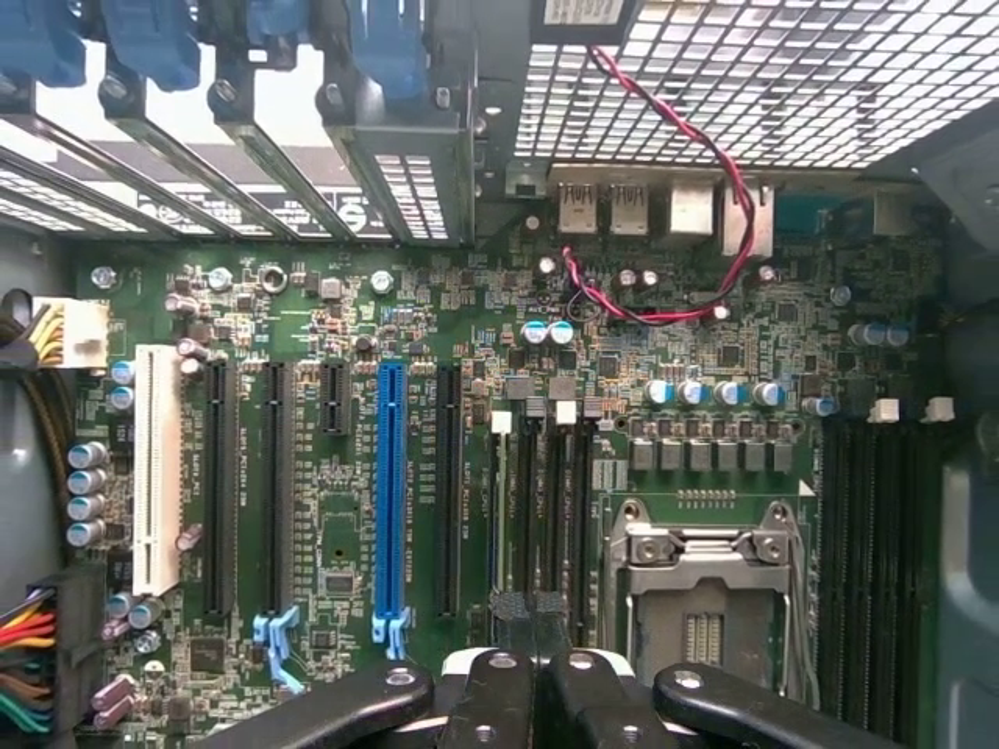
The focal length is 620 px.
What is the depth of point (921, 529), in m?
0.234
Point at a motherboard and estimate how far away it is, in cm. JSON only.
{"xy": [376, 443], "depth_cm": 22.2}
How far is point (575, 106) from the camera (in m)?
0.156
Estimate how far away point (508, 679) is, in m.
0.093
